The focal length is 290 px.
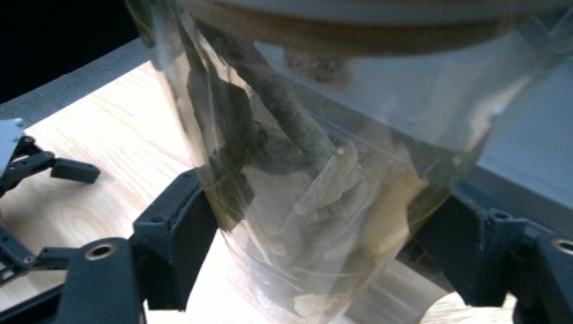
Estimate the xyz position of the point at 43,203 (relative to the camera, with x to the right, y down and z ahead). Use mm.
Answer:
(-257, 43, 310)

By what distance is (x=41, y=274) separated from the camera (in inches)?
10.45

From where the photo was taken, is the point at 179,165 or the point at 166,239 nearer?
the point at 166,239

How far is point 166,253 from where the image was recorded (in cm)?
6.7

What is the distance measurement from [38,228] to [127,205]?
8.5 cm

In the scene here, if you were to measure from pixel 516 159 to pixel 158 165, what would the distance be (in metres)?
0.337

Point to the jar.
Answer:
(318,203)

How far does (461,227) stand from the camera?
0.075 meters

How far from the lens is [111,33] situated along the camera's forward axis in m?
1.271

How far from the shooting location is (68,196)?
0.316 m

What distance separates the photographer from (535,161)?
0.628 ft

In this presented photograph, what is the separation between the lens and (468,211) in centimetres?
7.3

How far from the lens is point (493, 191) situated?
0.530 ft

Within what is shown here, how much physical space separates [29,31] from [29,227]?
1.130m

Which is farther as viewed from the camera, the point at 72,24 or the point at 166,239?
the point at 72,24

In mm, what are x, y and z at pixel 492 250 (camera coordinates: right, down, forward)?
(48, 20, 68)

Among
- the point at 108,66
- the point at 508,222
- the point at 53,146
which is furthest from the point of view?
the point at 108,66
